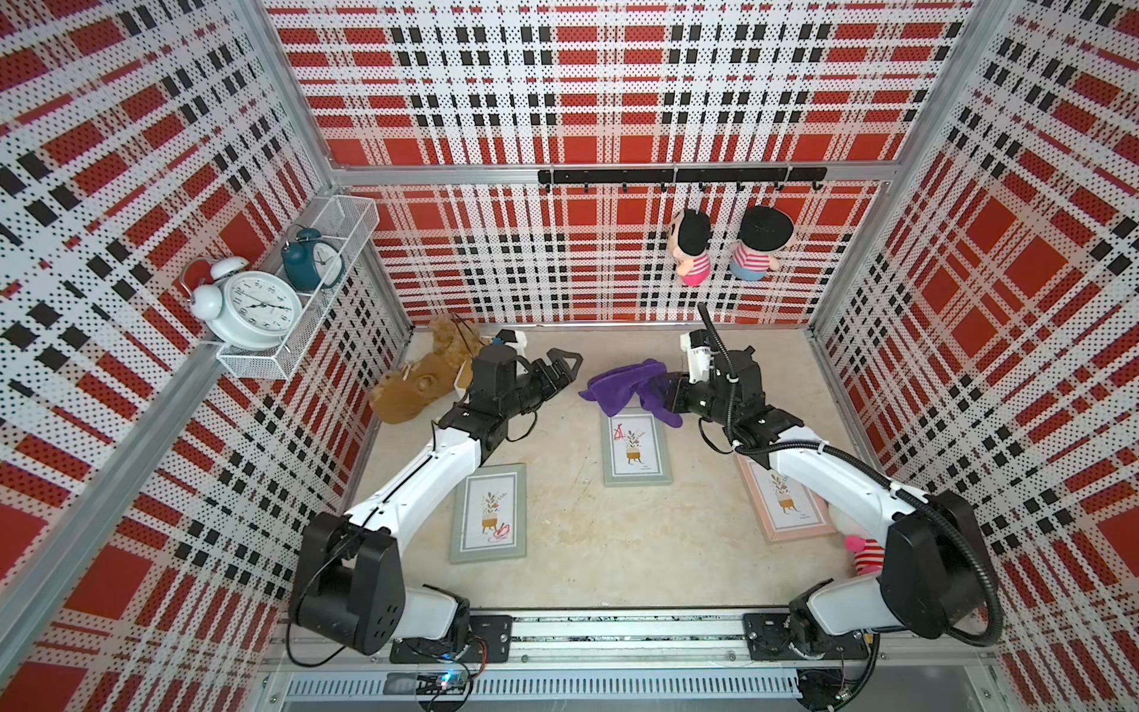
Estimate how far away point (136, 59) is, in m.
0.543
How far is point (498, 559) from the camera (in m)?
0.845
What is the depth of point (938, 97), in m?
0.800
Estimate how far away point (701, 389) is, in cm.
72.9
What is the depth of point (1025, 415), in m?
0.676
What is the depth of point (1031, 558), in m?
0.670
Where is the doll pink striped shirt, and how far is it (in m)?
(688, 235), 0.968 m
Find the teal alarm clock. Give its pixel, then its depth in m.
(311, 262), 0.723 m
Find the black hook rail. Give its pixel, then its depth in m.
(818, 175), 0.903 m
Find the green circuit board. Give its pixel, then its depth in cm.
(449, 683), 70.5 cm
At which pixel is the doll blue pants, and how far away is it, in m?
(763, 231), 0.941 m
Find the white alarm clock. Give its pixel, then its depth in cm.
(244, 309), 62.6 cm
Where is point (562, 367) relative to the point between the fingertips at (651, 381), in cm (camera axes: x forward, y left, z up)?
-10.3, 16.3, 2.7
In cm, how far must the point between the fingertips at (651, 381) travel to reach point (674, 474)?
24.2
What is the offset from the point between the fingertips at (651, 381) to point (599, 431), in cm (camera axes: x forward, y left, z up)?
18.5, 9.9, -12.3
